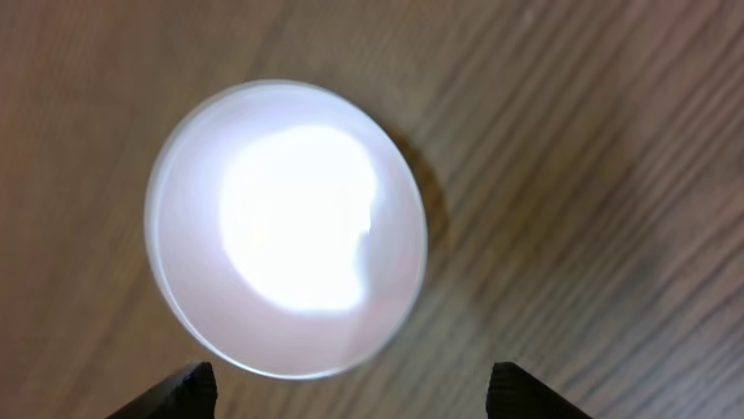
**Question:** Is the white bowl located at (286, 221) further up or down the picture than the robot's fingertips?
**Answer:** up

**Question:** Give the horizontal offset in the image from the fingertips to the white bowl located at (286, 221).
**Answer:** 3.0 cm left

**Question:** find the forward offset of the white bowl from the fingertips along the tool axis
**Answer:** 12.7 cm

